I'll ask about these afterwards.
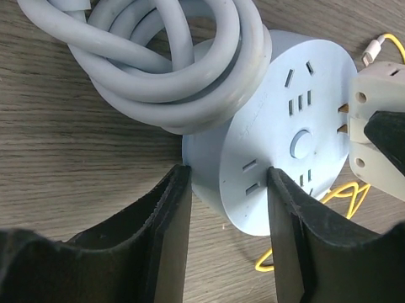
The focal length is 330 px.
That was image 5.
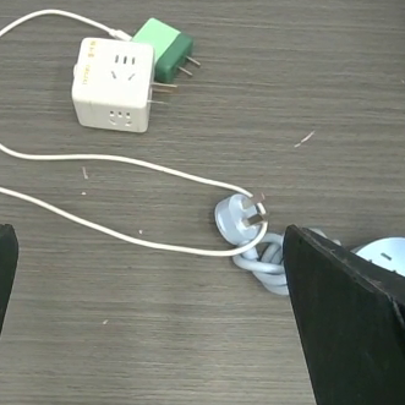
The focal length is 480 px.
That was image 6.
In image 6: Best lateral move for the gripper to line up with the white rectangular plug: left.
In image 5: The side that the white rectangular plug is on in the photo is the right.
